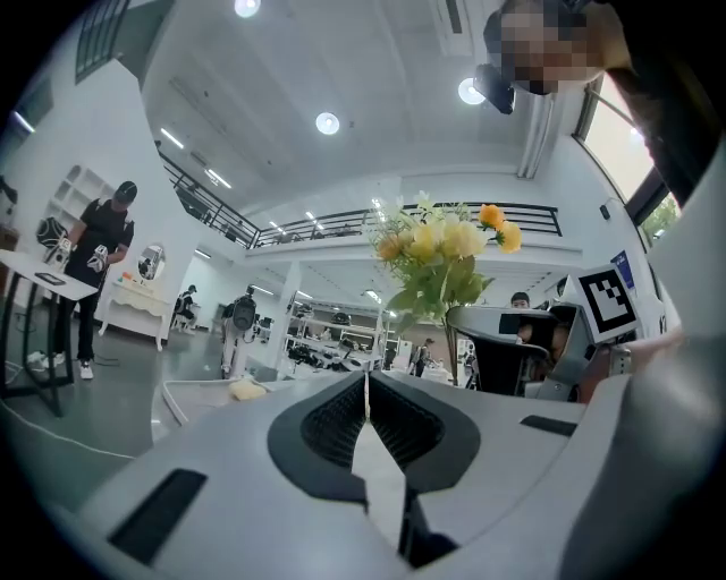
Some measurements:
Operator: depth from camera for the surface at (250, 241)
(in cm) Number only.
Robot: 492.7
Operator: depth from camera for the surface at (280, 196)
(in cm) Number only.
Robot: 541.7
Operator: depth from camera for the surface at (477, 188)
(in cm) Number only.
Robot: 307.2
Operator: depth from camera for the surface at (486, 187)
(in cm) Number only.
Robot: 299.3
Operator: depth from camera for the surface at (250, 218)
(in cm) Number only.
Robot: 669.9
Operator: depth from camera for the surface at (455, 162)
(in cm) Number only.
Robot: 314.6
